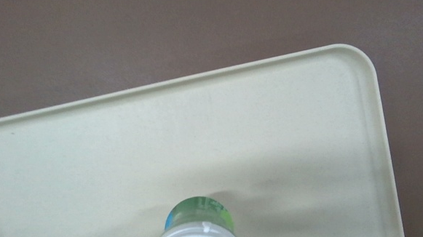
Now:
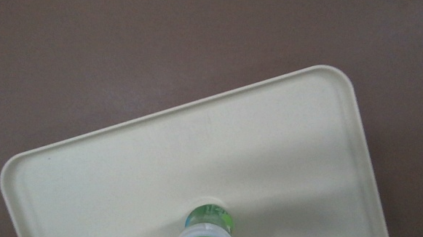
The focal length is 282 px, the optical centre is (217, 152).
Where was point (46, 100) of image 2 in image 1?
[14, 62]
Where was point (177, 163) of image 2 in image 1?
[168, 147]
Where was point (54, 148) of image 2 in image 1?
[20, 121]
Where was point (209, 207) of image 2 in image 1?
[202, 200]
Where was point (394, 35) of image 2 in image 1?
[422, 18]
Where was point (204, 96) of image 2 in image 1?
[206, 71]
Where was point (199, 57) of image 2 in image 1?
[202, 26]
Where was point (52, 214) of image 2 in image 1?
[10, 201]
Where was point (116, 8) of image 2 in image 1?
out of view
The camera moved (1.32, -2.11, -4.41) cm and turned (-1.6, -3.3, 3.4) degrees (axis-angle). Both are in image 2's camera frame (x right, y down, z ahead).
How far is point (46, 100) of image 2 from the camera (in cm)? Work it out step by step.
Same point in image 1: (14, 62)
Lens distortion: small
With the camera's turn undone = (14, 62) rotated by (1.6, 3.3, -3.4) degrees = (31, 68)
Shift in y = 68 - 100 = -32 px
Pixels from centre = 68 - 152 = -84 px
Depth = (focal length * move down - pixels from centre * move ahead) / shift = (282 * (-2.11) - (-84) * (-4.41)) / (-32) = (-595.02 - 370.44) / (-32) = -965.46 / (-32) = 30.2 cm
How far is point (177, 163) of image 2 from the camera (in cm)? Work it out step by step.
Same point in image 1: (168, 147)
Lens distortion: small
With the camera's turn undone = (168, 147) rotated by (1.6, 3.3, -3.4) degrees = (184, 142)
Shift in y = 142 - 163 = -21 px
Pixels from centre = 142 - 152 = -10 px
Depth = (focal length * move down - pixels from centre * move ahead) / shift = (282 * (-2.11) - (-10) * (-4.41)) / (-21) = (-595.02 - 44.1) / (-21) = -639.12 / (-21) = 30.4 cm
